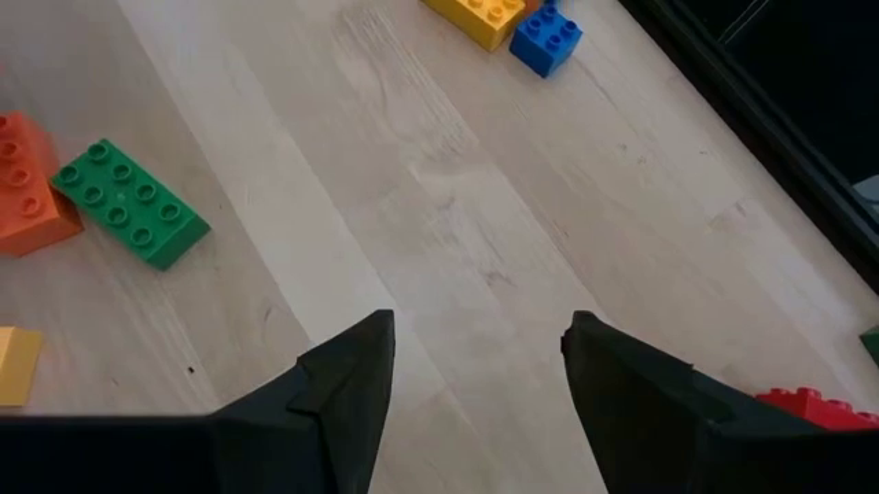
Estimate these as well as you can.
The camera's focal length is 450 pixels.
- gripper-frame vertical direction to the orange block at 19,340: Down.
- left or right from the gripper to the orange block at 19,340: Left.
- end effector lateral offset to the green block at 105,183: 17.2 centimetres to the left.
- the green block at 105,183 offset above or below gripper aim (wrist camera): 1.2 centimetres up.
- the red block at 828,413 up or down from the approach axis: Down.
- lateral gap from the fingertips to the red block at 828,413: 17.6 centimetres to the right.
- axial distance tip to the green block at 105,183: 11.4 centimetres.
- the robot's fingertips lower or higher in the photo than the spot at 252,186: Lower.
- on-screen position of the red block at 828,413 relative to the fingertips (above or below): Below.
